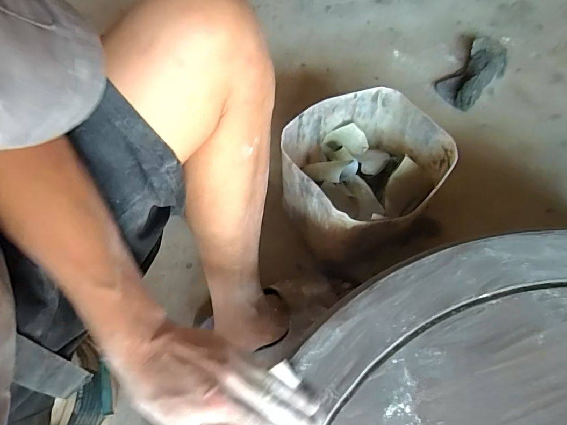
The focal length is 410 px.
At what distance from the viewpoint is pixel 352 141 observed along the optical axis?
67.9 centimetres

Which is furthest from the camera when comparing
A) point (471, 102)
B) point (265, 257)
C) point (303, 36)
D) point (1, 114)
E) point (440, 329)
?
point (303, 36)

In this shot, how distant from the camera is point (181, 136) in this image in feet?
1.200

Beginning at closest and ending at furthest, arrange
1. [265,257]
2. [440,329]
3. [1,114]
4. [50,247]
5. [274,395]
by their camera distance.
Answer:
[1,114], [50,247], [274,395], [440,329], [265,257]

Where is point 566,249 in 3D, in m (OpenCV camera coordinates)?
(0.302, 0.039, 0.437)

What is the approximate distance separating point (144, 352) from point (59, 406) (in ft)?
0.631

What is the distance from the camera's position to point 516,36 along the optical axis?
89.7 centimetres

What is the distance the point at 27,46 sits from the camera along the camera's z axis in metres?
0.199

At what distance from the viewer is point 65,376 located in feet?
1.215

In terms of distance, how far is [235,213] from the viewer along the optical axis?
0.448 m

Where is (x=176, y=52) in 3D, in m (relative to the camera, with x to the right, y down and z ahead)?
(-0.086, -0.128, 0.325)

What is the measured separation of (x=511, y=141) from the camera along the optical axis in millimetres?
769

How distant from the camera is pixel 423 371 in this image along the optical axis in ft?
1.273

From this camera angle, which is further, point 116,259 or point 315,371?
point 315,371

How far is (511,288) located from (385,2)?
75.3 cm

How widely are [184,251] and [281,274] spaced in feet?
0.580

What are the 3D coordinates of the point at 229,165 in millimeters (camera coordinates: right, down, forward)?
(-55, -47, 412)

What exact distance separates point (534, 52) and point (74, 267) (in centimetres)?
94.3

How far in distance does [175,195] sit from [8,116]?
209mm

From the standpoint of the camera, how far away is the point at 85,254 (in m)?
0.297

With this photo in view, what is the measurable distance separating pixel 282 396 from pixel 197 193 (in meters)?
0.217

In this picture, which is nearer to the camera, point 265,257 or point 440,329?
point 440,329

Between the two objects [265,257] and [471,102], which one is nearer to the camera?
[265,257]
